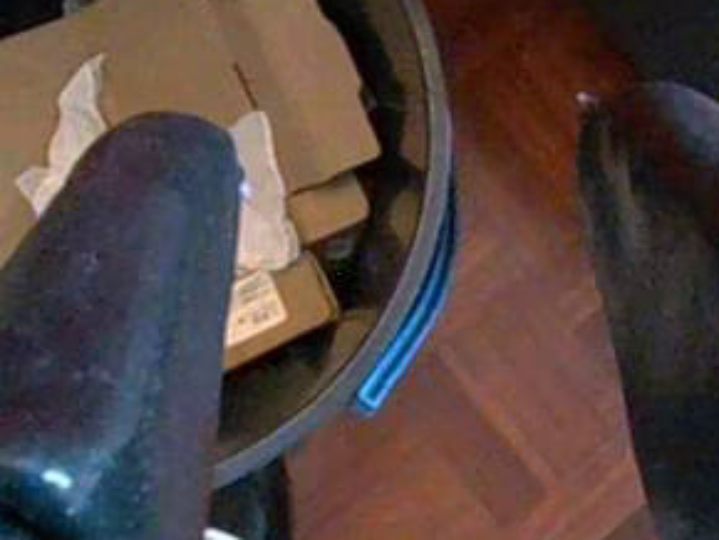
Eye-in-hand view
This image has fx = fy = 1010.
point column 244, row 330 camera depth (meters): 0.530
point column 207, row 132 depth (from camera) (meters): 0.089
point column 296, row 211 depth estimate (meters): 0.530
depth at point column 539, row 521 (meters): 0.684
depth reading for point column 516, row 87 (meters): 0.701
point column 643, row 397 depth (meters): 0.082
